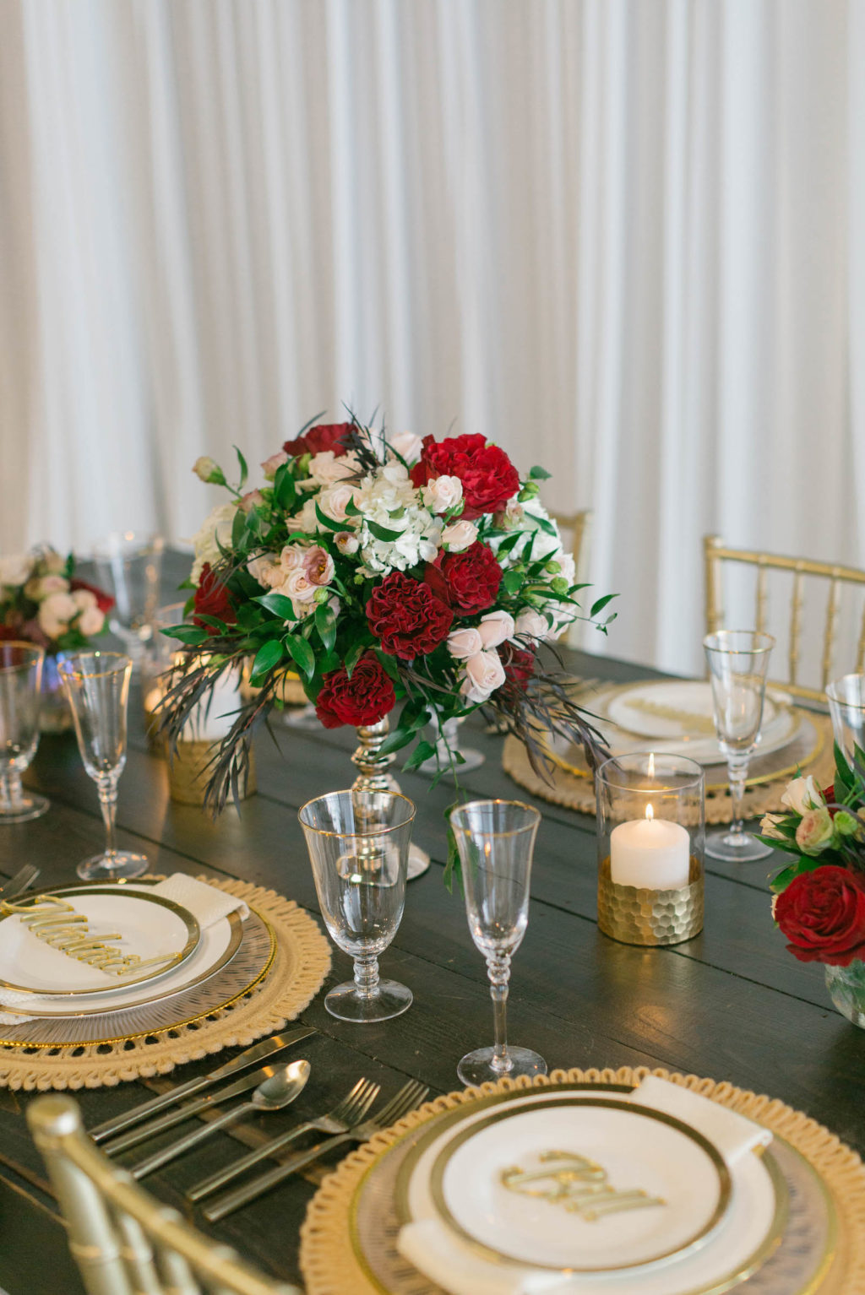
Depth of the glass candle holder at (650, 847) from the viewer? 1.66 metres
Can you tell how far the dark red carnation at (470, 470) is from the camera? 1.68 metres
Would the gold footed vase be more than 1 metre from the camera in this shot? Return a boolean. True
